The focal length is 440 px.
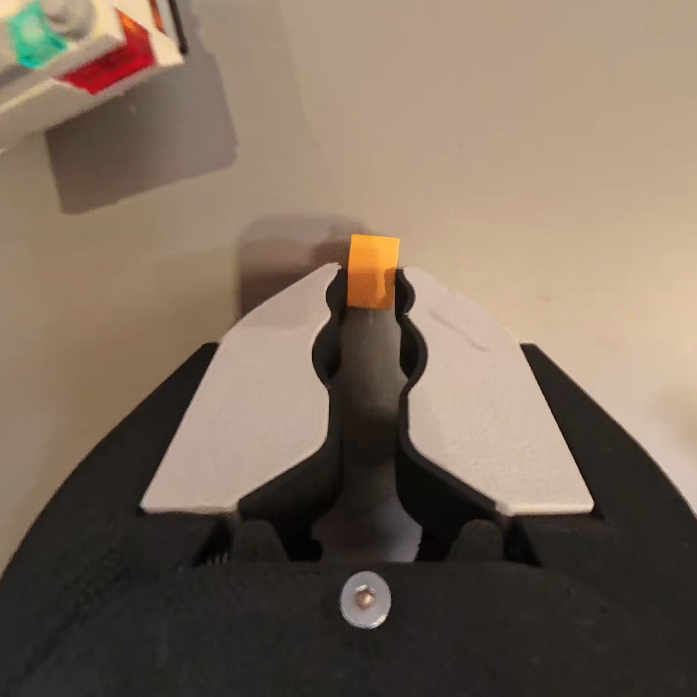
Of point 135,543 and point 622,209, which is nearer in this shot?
point 135,543

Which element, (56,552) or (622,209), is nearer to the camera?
(56,552)

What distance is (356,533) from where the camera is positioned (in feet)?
0.540

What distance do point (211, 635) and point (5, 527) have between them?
0.566 ft

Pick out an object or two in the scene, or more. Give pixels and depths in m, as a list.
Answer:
- small orange tile (372, 268): 0.142 m
- pale grey bench (559, 32): 0.141 m

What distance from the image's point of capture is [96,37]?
6.8 cm

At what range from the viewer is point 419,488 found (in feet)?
0.243

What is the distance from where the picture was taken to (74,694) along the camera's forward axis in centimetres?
5.0

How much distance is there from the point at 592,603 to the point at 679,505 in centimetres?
2.5

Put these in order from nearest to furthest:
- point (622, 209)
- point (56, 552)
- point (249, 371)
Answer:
point (56, 552)
point (249, 371)
point (622, 209)

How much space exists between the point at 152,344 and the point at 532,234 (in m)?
0.146

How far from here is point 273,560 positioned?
0.061 meters

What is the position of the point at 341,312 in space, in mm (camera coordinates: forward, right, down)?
(122, -1, -11)

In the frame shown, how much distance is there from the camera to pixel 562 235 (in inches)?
5.82

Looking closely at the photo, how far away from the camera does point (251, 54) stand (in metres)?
0.155

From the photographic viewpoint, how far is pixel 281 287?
16.1 cm

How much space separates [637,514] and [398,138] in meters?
0.137

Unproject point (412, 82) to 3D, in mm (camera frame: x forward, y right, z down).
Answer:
(149, 24, -100)
